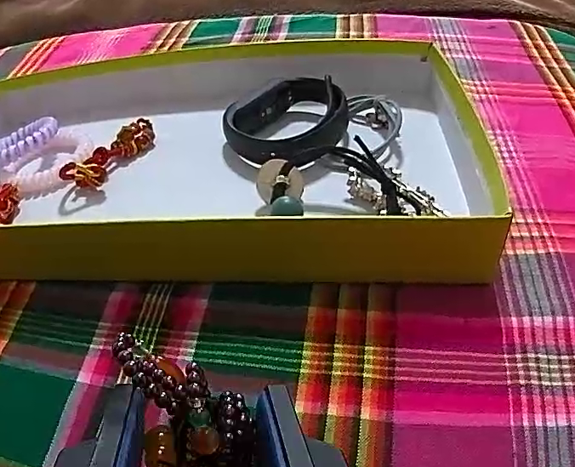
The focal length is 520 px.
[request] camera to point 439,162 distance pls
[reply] 24.4cm.
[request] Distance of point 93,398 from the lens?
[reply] 16.1cm.
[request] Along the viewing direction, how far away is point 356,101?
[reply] 27.5cm.
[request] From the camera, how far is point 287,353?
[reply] 17.2cm.
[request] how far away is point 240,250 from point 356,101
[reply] 13.2cm.
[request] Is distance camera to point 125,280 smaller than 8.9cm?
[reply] No.
